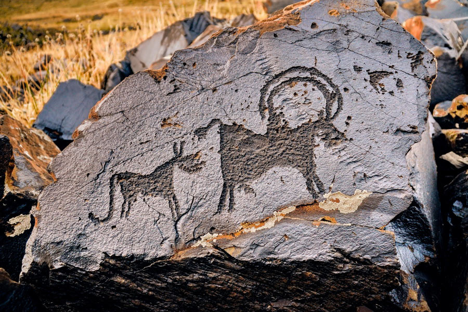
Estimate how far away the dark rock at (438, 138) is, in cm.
236.7
